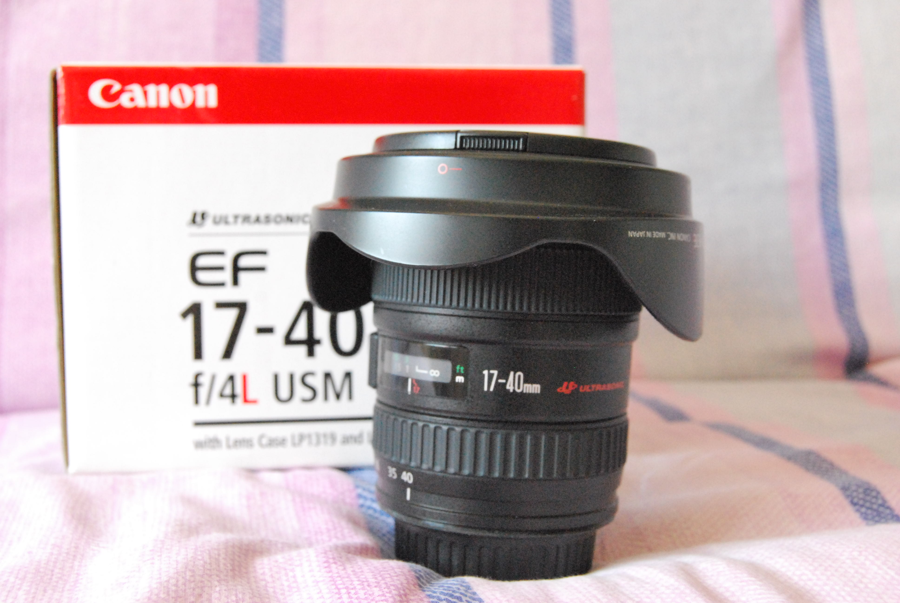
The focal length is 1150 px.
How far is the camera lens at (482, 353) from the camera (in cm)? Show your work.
Edge pixels: (505, 132), (505, 580)
Physical size ≈ 13.1 cm
Size in pixels = 580 − 132 = 448 px
Distance = focal length × physical size / size in pixels = 1150 × 13.1 / 448 = 33.6 cm
